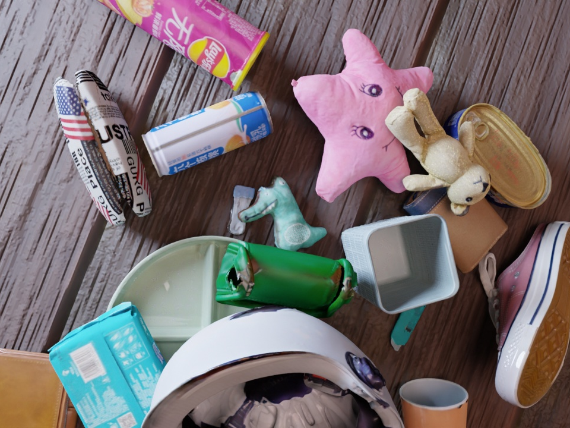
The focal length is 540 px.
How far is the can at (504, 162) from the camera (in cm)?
66.4
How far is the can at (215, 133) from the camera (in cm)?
59.4
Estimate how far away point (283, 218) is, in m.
0.607
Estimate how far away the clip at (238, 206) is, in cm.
62.1
